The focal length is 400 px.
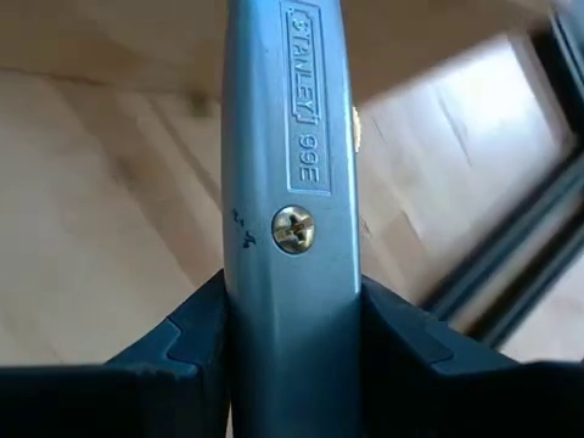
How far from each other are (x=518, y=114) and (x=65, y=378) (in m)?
0.460

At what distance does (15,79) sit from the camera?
21.5cm

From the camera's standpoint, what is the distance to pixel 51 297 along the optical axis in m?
0.220

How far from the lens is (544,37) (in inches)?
16.16

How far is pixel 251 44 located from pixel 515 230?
362 mm

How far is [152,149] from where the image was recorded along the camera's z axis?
0.249 metres

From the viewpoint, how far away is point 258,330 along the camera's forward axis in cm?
7.9

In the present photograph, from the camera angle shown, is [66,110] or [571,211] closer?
[66,110]

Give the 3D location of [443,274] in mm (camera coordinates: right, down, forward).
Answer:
(131, 48, 358)

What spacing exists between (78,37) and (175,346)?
7.44 inches

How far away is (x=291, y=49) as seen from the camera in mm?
90

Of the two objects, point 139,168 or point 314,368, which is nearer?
point 314,368

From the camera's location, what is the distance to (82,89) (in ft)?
0.758

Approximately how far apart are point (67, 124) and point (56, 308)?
0.111m

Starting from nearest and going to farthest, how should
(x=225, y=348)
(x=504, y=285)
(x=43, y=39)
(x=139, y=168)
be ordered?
(x=225, y=348) → (x=43, y=39) → (x=139, y=168) → (x=504, y=285)

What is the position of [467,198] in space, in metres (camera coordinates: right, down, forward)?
(0.158, -0.018, 0.373)

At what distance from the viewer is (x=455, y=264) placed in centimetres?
36.5
